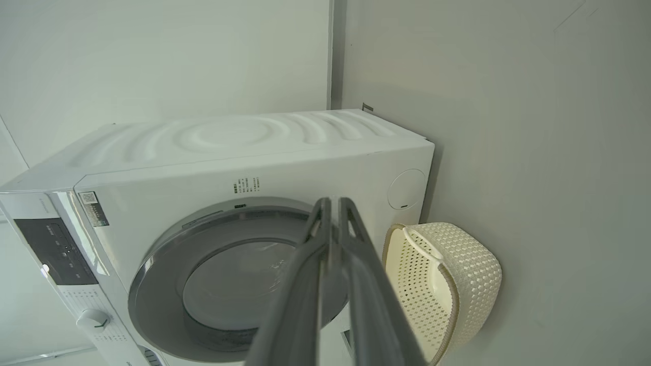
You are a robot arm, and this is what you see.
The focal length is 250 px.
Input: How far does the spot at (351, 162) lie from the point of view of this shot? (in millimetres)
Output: 475mm.
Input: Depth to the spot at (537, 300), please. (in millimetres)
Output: 395mm.
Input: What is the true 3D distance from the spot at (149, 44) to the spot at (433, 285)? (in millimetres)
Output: 1048mm.
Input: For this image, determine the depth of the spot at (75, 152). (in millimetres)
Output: 475mm.
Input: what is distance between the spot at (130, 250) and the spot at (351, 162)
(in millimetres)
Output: 414mm.
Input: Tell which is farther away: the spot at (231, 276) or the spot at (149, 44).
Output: The spot at (149, 44).
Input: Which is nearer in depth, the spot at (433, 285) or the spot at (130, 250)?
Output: The spot at (130, 250).
